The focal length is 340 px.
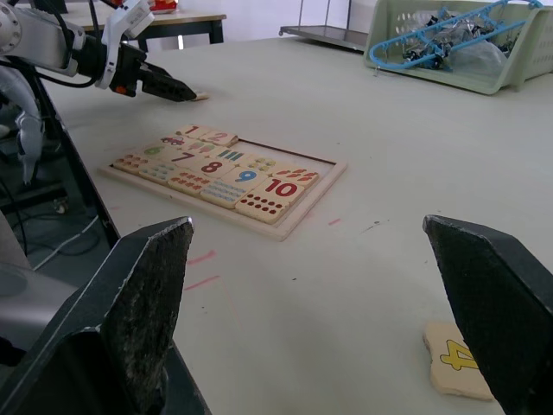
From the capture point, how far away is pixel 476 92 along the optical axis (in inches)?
19.65

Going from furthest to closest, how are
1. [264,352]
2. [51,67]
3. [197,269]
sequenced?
[51,67]
[197,269]
[264,352]

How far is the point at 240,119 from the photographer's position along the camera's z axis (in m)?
0.418

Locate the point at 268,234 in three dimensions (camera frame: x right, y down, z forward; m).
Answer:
(-0.004, 0.020, 0.237)

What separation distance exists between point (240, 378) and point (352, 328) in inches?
2.46

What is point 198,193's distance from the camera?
275 millimetres

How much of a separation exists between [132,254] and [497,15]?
32.48 inches

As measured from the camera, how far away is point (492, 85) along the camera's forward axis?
49.3cm

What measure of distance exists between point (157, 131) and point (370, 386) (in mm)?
344

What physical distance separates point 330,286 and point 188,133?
0.251m

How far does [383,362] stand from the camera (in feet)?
0.523

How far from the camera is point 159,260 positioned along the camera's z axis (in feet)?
0.252

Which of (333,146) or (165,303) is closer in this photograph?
(165,303)

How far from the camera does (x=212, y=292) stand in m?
0.196

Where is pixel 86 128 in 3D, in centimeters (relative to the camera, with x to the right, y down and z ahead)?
(-22.5, -9.4, 40.2)

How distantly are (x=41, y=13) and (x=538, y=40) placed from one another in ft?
2.107

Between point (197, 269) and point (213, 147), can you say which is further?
point (213, 147)

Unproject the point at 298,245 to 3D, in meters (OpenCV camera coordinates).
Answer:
(0.017, 0.027, 0.229)

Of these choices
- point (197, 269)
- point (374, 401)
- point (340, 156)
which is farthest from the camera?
point (340, 156)

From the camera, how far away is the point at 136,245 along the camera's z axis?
0.236 ft

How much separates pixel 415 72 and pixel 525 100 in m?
0.169

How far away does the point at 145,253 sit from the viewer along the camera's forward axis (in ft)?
0.231

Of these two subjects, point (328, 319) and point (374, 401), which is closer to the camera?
point (374, 401)
